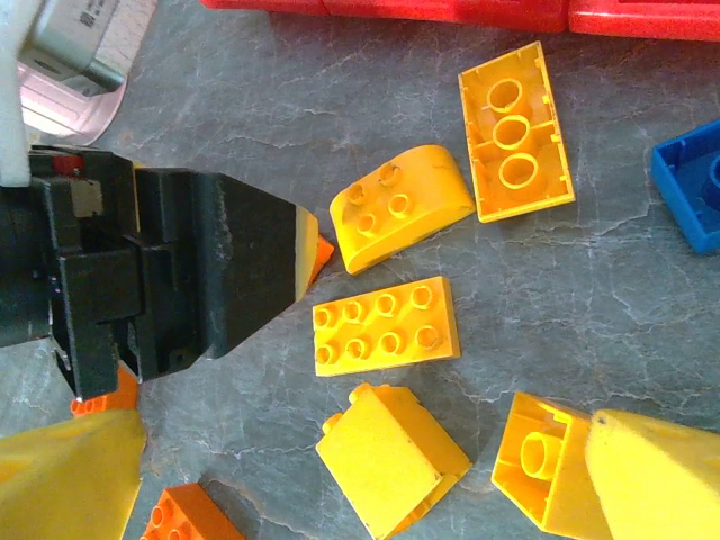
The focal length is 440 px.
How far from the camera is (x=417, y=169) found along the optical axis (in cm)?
18.0

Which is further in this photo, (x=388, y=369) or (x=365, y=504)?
(x=388, y=369)

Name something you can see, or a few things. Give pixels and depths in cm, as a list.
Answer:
- upturned yellow brick [540, 461]: 13.3 cm

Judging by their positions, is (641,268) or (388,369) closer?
(641,268)

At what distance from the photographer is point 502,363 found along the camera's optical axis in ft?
0.533

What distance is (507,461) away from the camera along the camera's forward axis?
0.476 ft

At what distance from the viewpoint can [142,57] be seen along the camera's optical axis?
14.73 inches

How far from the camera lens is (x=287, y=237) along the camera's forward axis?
0.152 meters

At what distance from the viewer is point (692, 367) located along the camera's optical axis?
13.3 centimetres

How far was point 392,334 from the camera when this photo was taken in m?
0.174

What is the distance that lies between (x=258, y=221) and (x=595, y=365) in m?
0.122

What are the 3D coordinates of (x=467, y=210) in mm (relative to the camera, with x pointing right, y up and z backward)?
(42, 22, -179)

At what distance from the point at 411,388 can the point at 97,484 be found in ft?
0.397

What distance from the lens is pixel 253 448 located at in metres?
0.213

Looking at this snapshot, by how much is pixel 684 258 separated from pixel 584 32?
0.083 m

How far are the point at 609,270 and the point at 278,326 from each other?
0.150m

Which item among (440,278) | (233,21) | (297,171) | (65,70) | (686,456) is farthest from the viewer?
(233,21)

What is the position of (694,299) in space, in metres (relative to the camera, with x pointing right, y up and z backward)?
(0.104, -0.011, -0.137)
